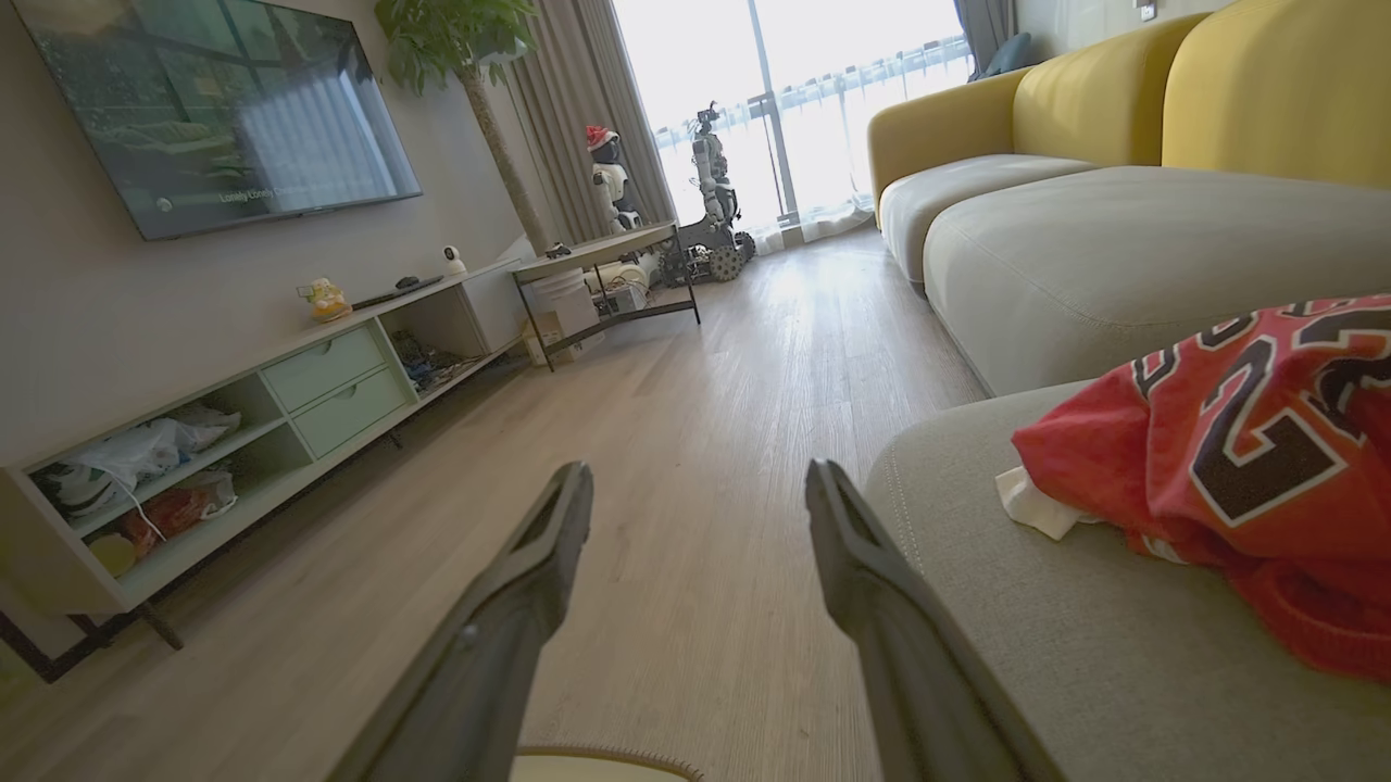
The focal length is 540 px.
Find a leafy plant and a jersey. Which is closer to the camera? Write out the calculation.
Leafy plant: pixel (447, 34), depth ≈ 263.7 cm
Jersey: pixel (1219, 446), depth ≈ 20.2 cm
Comparison: 20.2 < 263.7
Closer to the camera: jersey
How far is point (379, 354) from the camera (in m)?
1.789
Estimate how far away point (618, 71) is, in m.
3.354
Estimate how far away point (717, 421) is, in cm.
143.5
